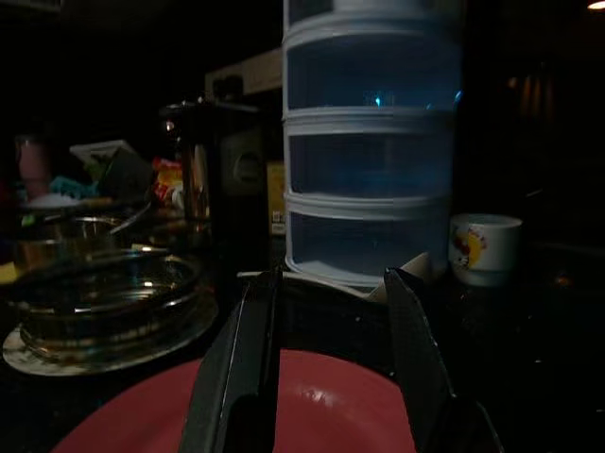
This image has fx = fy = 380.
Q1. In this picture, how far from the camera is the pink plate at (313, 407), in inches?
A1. 10.3

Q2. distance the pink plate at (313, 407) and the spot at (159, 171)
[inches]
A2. 35.8

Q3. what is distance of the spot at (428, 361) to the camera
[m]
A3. 0.076

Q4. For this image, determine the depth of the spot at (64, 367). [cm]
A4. 31.2

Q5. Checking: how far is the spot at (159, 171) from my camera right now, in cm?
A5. 104.2

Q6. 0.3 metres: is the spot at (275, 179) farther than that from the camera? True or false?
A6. True.

